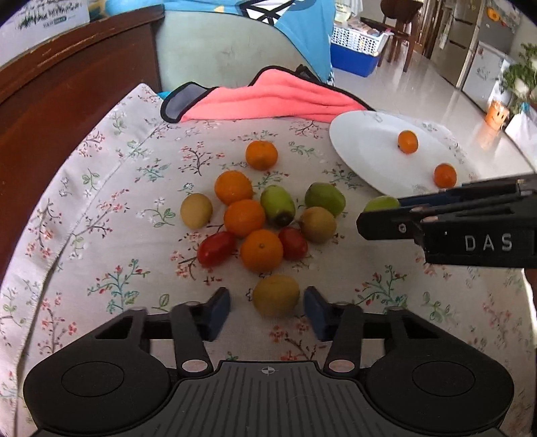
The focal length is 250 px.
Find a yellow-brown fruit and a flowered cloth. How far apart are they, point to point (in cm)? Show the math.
Yellow-brown fruit: pixel (275, 295), depth: about 15.2 cm
Flowered cloth: pixel (141, 188), depth: about 22.7 cm
Gap across the image: about 15.7 cm
Depth gap = 22.7 - 15.2 = 7.5 cm
Total distance = sqrt(gap across the image^2 + depth gap^2) = sqrt(15.7^2 + 7.5^2) = 17.4 cm
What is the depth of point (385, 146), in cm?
29.3
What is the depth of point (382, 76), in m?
1.524
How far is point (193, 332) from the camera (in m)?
0.080
